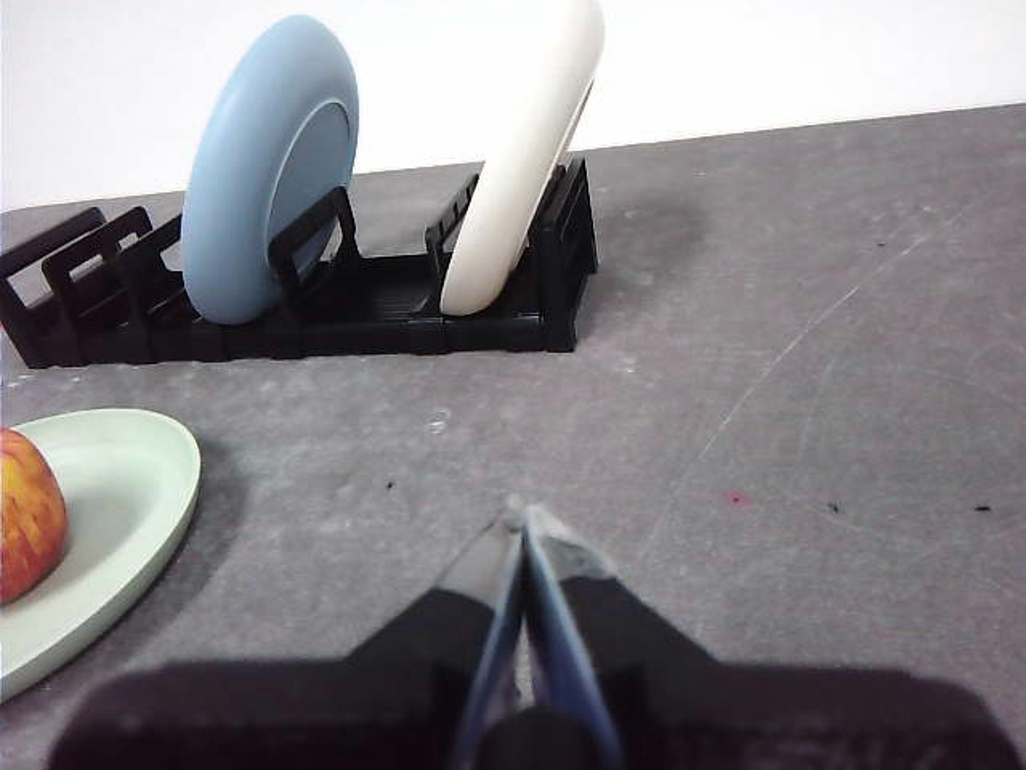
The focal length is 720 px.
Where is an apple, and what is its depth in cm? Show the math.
Location: (24, 514)
Edge pixels: (34, 445), (34, 587)
Apparent size = 587 - 445 = 142 px
Real size ≈ 6.2 cm
Depth = focal length · real size / apparent size = 720 · 6.2 / 142 = 31.4 cm
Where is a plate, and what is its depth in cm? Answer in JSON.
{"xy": [113, 530], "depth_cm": 34.9}
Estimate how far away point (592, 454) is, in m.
0.340
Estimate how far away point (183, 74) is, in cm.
78.7
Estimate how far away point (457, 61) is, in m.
0.728
